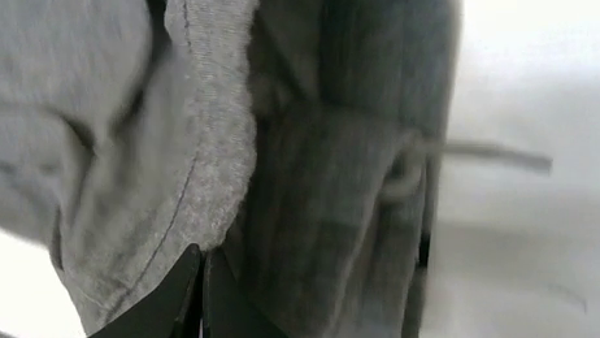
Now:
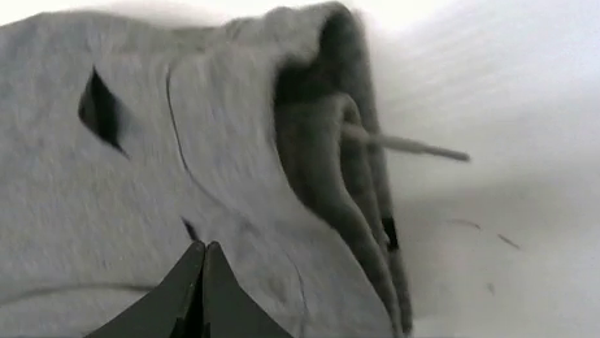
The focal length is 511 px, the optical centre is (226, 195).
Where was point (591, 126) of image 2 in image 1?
out of view
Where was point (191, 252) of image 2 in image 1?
on the gripper
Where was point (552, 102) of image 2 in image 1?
out of view
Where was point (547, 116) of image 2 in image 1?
out of view
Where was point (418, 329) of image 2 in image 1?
out of view
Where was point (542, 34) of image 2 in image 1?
out of view
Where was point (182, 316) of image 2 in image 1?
on the gripper
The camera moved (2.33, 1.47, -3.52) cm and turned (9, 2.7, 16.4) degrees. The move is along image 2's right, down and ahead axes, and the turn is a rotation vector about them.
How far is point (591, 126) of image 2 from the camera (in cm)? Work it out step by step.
Same point in image 1: out of view, so can't triangulate
Depth by eye: about 20.9 cm
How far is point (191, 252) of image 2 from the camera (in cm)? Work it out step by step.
Same point in image 1: it moves with the camera, so can't triangulate
Depth by eye: about 13.2 cm
